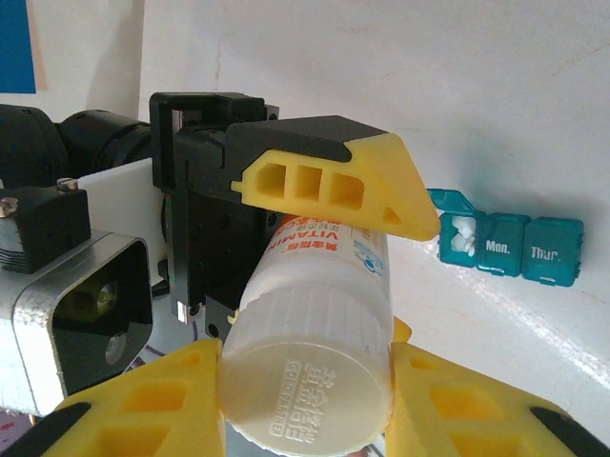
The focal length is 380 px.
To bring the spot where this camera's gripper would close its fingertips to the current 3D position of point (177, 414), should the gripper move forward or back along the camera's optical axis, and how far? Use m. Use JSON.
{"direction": "back", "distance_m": 0.033}

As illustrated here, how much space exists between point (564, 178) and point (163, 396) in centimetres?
25.7

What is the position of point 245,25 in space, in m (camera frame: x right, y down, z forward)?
(-0.062, -0.218, 0.399)

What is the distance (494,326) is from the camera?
11.18 inches

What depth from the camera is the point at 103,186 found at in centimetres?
12.2

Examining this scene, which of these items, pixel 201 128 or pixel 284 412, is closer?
pixel 284 412

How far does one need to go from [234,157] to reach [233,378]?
0.222 ft

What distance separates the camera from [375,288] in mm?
96

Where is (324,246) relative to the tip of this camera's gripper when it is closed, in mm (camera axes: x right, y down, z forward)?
(4, -29, 8)

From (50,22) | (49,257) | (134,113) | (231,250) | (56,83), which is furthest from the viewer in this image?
(134,113)

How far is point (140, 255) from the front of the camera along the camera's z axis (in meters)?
0.118

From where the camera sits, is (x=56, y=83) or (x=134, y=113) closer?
(x=56, y=83)

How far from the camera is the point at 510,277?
26.8cm

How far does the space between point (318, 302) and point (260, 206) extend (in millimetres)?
47

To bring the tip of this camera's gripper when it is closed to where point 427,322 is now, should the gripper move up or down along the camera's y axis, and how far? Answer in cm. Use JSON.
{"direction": "down", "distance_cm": 4.8}

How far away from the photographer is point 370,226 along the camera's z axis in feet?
0.378

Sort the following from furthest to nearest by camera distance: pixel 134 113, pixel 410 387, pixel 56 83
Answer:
pixel 134 113
pixel 56 83
pixel 410 387

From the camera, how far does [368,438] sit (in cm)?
8.5

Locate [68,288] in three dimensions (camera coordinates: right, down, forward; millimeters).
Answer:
(-56, 14, 89)

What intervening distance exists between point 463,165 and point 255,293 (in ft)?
0.747

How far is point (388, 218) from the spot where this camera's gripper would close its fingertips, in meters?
0.049

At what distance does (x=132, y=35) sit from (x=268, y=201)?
643 millimetres

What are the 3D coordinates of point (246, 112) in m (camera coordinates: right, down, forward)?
(-0.022, -0.046, 0.148)

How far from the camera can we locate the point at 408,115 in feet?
0.967

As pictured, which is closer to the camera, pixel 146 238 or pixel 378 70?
pixel 146 238

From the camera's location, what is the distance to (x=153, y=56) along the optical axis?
549 millimetres
